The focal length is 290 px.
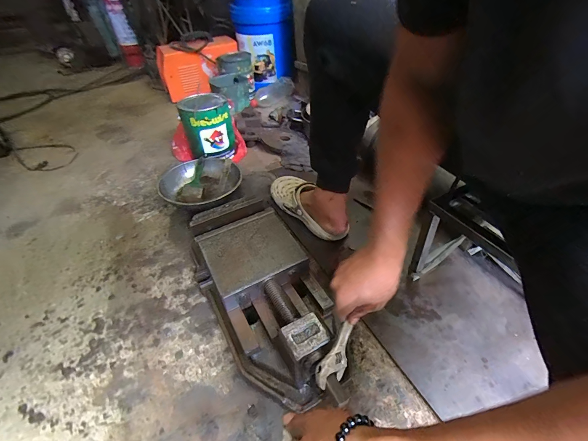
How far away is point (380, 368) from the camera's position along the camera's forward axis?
0.53 meters

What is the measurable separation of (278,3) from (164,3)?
2.788 feet

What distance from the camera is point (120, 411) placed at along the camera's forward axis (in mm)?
497

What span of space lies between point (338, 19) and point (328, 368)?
540 millimetres

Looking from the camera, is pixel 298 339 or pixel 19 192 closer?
pixel 298 339

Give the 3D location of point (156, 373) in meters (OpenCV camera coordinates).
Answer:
(-0.253, 0.283, 0.541)

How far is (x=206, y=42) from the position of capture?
1588 mm

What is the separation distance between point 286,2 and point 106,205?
122.4cm

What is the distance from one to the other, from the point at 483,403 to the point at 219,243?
53.5 cm

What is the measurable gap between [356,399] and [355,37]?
604 millimetres

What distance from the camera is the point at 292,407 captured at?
0.46 m

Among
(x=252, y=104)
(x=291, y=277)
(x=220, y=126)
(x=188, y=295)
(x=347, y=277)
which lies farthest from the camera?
(x=252, y=104)

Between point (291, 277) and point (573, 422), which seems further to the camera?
point (291, 277)

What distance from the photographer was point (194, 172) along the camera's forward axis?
1021 mm

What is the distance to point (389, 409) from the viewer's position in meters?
0.48

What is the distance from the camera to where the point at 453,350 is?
532 millimetres

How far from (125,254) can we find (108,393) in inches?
14.27

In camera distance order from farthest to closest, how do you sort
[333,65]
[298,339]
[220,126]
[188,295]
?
[220,126]
[188,295]
[333,65]
[298,339]

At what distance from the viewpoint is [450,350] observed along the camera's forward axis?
53.1cm

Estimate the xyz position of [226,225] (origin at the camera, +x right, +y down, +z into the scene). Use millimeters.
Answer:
(-151, 11, 656)

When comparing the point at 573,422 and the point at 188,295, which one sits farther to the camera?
the point at 188,295

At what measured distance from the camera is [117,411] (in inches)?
19.58

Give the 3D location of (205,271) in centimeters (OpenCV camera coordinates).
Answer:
(-20.1, 11.7, 66.8)
